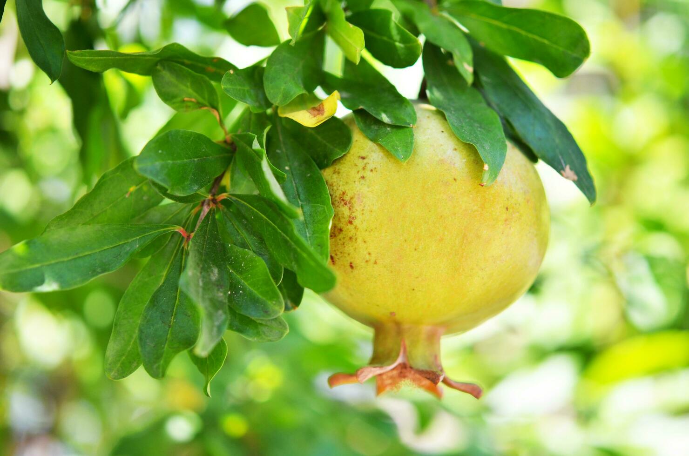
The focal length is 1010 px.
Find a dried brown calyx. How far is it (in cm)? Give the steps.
Pixel: (405, 361)
Endpoints: (331, 375), (479, 386)
Span in pixels = sqrt((479 - 331)^2 + (386 - 375)^2) = 148 px
Actual span: about 5.1 cm
Depth = focal length * actual span / span in pixels = 1010 * 5.1 / 148 = 34.8 cm
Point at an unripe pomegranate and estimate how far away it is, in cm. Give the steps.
Pixel: (428, 247)
Endpoints: (387, 390), (459, 142)
Span in pixels = sqrt((459 - 387)^2 + (390 - 142)^2) = 258 px
Actual span: about 8.2 cm
Depth = focal length * actual span / span in pixels = 1010 * 8.2 / 258 = 32.1 cm
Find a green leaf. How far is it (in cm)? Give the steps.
Pixel: (151, 61)
Endpoints: (67, 55), (235, 67)
Span in pixels = sqrt((235 - 67)^2 + (67 - 55)^2) = 168 px
Actual span: about 5.3 cm
Depth = focal length * actual span / span in pixels = 1010 * 5.3 / 168 = 31.9 cm
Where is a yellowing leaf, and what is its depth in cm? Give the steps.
Pixel: (311, 109)
Endpoints: (278, 114), (337, 104)
Span in pixels = sqrt((337 - 278)^2 + (114 - 104)^2) = 60 px
Actual span: about 1.9 cm
Depth = focal length * actual span / span in pixels = 1010 * 1.9 / 60 = 32.0 cm
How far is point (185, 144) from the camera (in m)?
0.298
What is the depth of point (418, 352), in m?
0.342
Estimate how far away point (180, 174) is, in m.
0.294
